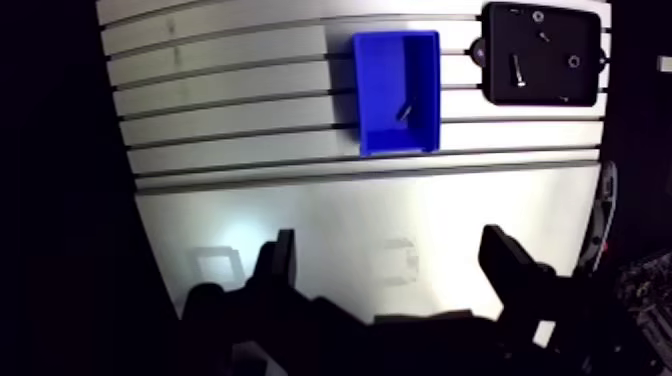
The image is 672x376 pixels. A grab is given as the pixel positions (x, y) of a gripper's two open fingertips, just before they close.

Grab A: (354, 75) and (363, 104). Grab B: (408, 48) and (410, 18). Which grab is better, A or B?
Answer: B

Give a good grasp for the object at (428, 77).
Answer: [[340, 89], [377, 85]]

